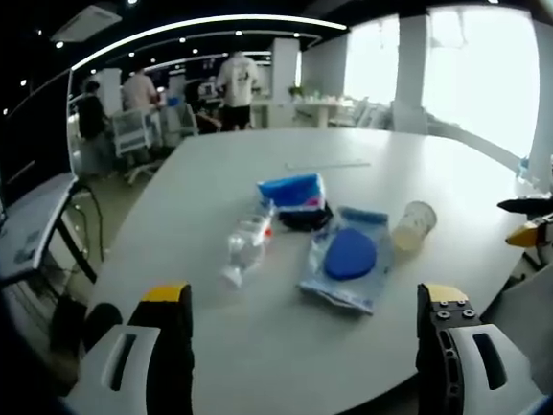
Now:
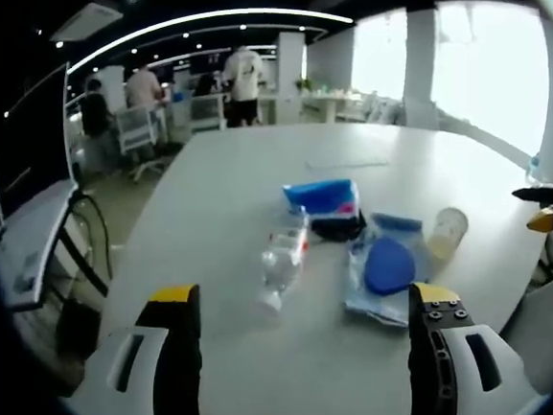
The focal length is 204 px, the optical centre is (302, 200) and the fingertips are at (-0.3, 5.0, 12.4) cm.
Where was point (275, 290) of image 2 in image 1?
[237, 267]
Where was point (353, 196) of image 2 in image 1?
[318, 191]
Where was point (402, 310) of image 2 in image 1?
[357, 293]
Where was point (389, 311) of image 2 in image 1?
[344, 293]
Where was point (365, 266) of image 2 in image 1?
[326, 254]
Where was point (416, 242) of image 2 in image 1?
[382, 233]
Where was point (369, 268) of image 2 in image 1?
[329, 256]
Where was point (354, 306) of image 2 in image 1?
[307, 285]
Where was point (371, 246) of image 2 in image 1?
[334, 236]
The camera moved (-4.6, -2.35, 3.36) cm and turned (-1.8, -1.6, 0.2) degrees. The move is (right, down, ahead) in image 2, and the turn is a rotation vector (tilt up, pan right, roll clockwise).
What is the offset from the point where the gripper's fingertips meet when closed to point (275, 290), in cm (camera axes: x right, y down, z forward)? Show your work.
Same point in image 1: (237, 267)
Lens distortion: too large to triangulate
Depth by eye ≈ 21.1 cm
Right of the camera ≈ -3.0 cm
Down from the camera ≈ 10.1 cm
From the fingertips = (right, down, depth) − fingertips = (-3.0, 10.1, 21.1) − (-0.3, 5.0, 12.4) = (-2.7, 5.1, 8.7) cm
Between the fingers? no
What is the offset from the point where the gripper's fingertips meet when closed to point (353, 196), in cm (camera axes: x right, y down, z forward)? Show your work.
Same point in image 1: (318, 191)
Lens distortion: small
Without the rotation = (318, 191) rotated by (1.8, 1.6, -0.2) degrees = (324, 184)
Disparity in x = 324 − 353 = -29 px
Pixels from centre = 324 − 302 = 22 px
Depth = (focal length × move right − pixels from centre × move ahead) ÷ disparity = (204 × (-4.6) − 22 × 3.36) ÷ (-29) = (-938.4 − 73.92) ÷ (-29) = -1012.32 ÷ (-29) = 34.9 cm
Right of the camera ≈ 8.9 cm
Down from the camera ≈ -0.6 cm
From the fingertips = (right, down, depth) − fingertips = (8.9, -0.6, 34.9) − (-0.3, 5.0, 12.4) = (9.2, -5.6, 22.5) cm
Between the fingers? no
